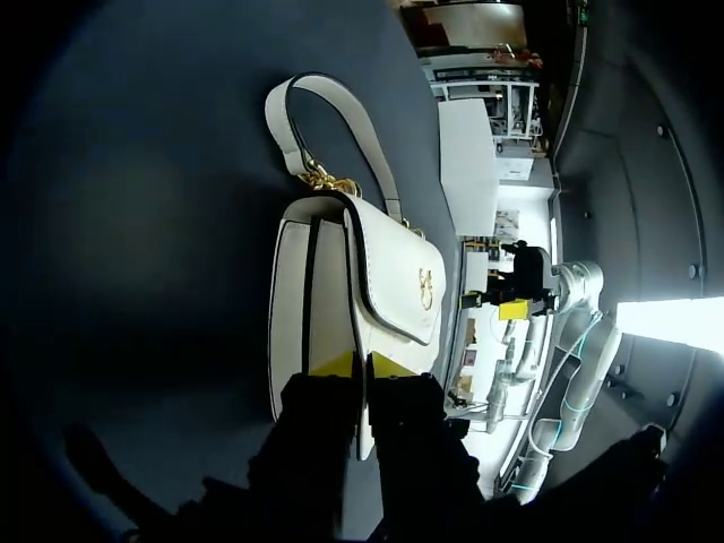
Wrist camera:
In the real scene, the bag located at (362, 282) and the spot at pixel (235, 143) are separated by 9.0 cm, point to point.
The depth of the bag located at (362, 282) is 10.2 cm.
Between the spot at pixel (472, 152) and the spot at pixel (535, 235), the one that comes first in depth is the spot at pixel (472, 152).
